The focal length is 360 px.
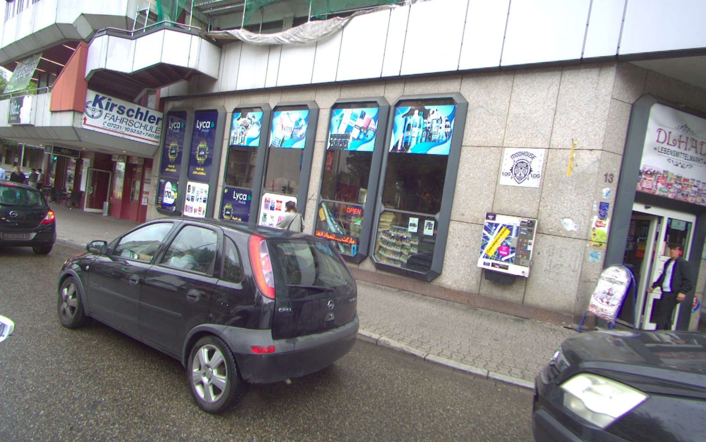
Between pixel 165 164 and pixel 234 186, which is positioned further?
pixel 165 164

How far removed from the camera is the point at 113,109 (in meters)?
12.8

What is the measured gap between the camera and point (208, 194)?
40.0 ft

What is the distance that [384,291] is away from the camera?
25.8ft

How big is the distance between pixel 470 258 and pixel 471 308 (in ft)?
3.12

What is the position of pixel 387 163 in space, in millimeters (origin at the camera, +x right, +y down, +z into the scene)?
(749, -1492, 8327)

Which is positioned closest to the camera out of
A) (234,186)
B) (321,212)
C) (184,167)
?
(321,212)

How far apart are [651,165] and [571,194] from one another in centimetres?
138

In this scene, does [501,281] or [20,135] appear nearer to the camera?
[501,281]

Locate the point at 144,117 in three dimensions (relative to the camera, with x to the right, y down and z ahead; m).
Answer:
(-7.95, -4.12, 13.74)

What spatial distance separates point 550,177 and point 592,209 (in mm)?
860

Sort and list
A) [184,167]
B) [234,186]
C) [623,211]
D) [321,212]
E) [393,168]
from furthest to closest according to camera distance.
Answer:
[184,167], [234,186], [321,212], [393,168], [623,211]

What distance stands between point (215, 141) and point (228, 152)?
85 centimetres

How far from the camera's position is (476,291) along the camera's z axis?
725 centimetres

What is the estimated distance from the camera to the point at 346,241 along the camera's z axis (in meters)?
8.96

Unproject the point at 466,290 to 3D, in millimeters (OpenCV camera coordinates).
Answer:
(2284, 1152, 7376)

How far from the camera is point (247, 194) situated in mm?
11064

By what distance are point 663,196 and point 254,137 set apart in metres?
9.90

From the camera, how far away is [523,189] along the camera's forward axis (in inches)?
270

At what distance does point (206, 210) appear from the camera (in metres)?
12.2

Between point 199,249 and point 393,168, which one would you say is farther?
point 393,168

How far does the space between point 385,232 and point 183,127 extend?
9115mm

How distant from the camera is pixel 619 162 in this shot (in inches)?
248
